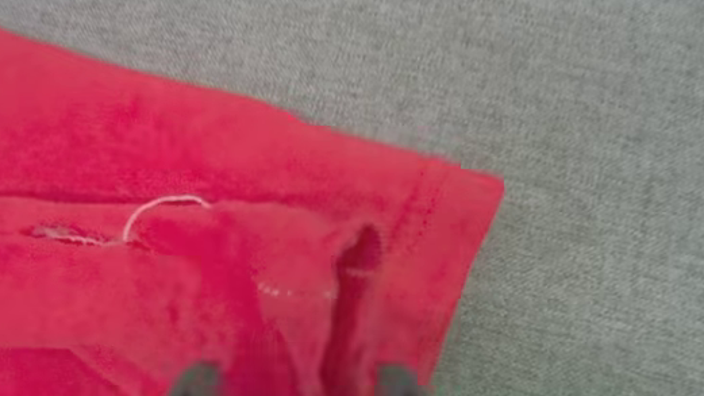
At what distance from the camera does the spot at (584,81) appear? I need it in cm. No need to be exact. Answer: ~17 cm
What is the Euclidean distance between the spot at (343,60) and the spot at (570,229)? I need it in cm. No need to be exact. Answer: ~7 cm
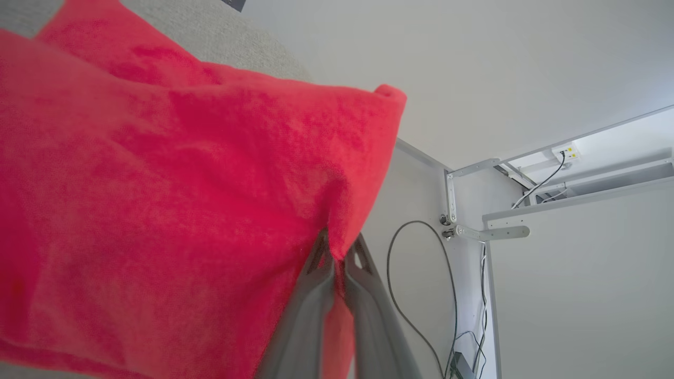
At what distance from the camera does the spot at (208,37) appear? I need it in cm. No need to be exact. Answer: ~23 cm
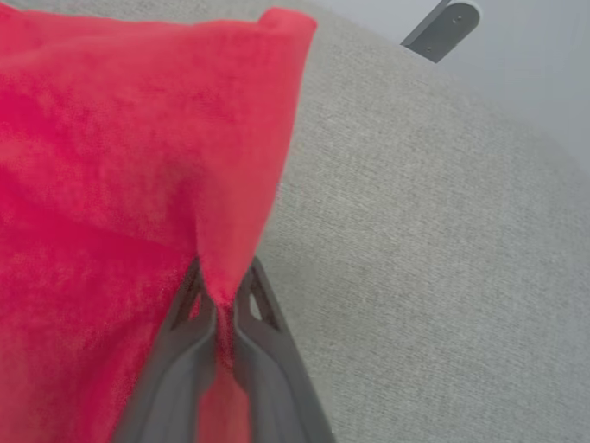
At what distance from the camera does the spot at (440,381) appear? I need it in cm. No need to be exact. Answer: ~24 cm
